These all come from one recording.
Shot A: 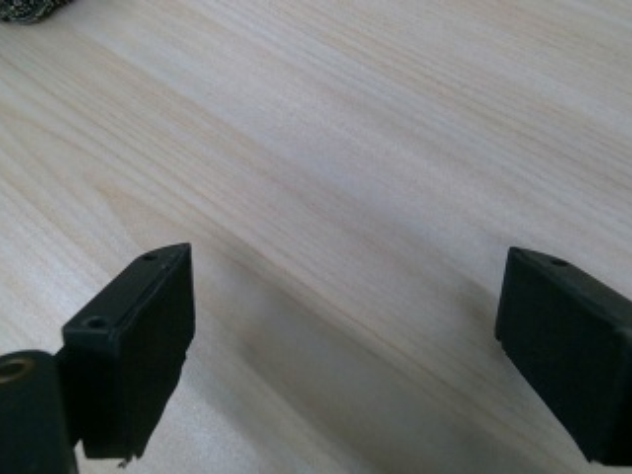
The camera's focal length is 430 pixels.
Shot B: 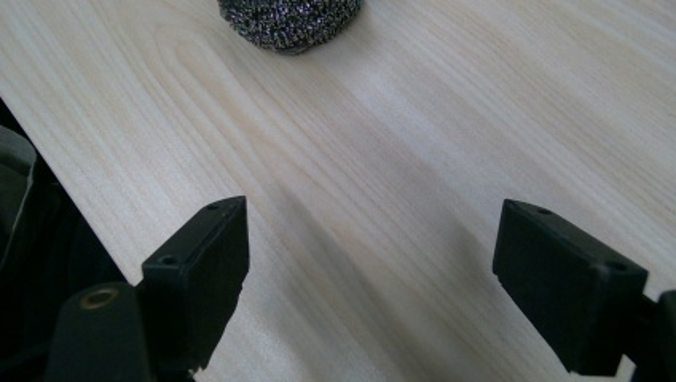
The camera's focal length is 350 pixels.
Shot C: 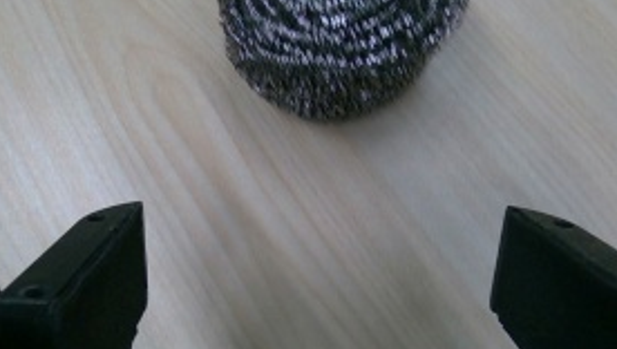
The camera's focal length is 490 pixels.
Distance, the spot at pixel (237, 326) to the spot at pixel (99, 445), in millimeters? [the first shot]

55

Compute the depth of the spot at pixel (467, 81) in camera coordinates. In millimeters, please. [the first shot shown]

126

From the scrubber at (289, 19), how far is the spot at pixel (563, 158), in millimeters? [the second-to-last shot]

106

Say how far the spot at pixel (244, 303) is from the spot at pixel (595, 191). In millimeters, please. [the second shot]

125

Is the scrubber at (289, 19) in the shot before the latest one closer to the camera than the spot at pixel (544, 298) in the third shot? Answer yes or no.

No

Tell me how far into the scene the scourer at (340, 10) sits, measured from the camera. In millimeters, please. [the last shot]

106

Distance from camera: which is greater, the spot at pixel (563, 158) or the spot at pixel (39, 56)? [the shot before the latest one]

spot at pixel (39, 56)

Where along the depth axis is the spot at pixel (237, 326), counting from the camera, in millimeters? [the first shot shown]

117

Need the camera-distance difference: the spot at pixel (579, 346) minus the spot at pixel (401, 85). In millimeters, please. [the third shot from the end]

-59

